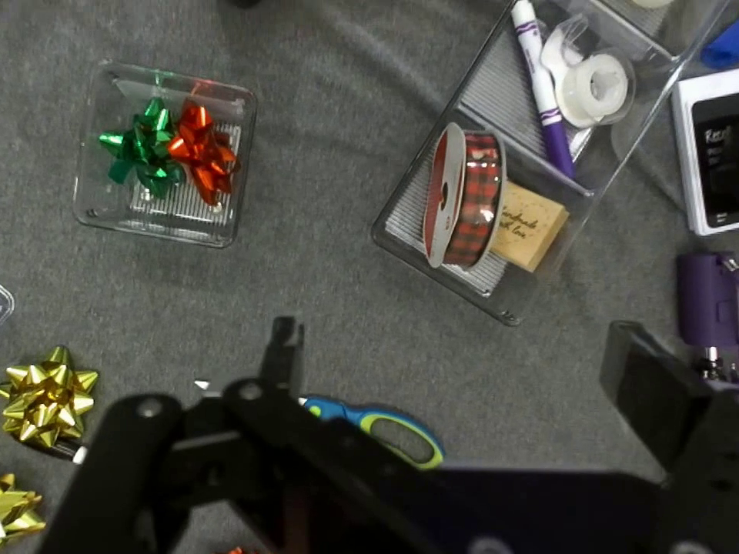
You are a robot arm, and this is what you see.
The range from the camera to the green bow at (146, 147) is 14.2 in.
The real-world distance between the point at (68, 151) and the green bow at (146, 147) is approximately 3.6 in.
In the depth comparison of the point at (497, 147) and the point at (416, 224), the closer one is the point at (497, 147).
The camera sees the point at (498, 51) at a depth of 17.2 in.
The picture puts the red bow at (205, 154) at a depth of 14.4 in.
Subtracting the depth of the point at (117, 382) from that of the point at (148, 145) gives -2.6 in.
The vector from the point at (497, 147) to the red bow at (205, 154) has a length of 7.4 in.
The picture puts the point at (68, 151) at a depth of 16.1 in.
